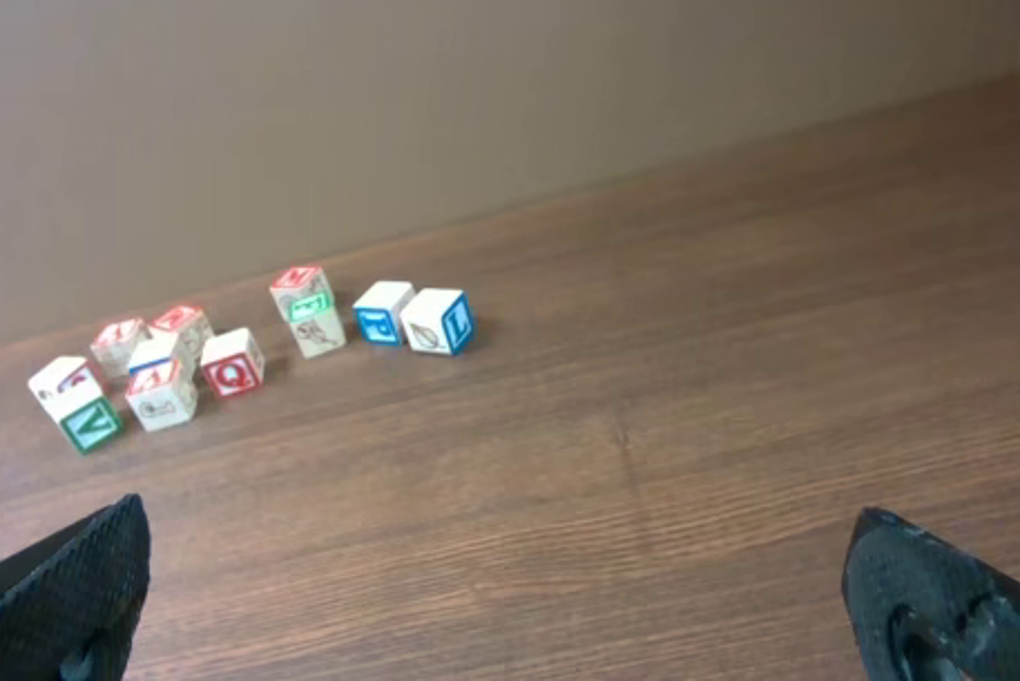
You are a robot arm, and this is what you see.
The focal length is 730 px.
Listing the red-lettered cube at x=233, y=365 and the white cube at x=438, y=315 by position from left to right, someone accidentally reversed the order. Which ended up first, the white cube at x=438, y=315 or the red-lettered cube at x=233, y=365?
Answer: The white cube.
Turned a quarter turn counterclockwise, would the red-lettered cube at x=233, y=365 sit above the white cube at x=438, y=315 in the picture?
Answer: No.
